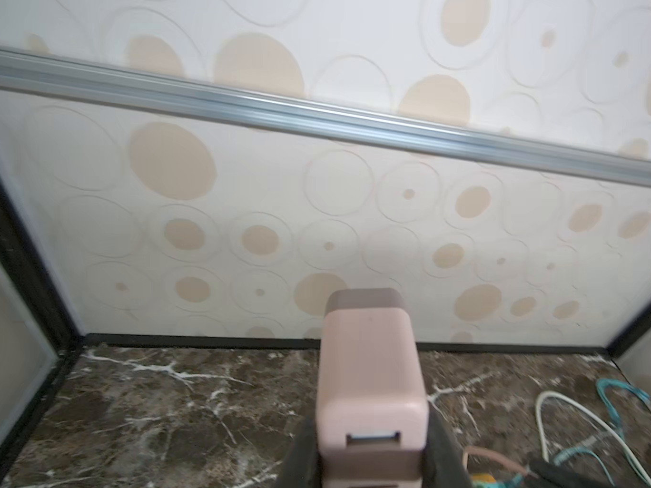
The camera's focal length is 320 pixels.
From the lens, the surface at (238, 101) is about 380 mm away.
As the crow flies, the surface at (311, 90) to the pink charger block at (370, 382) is 390 mm.
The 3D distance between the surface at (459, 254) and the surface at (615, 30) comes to 360 mm.
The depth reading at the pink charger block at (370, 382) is 72 mm.
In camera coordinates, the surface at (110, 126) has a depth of 433 mm.
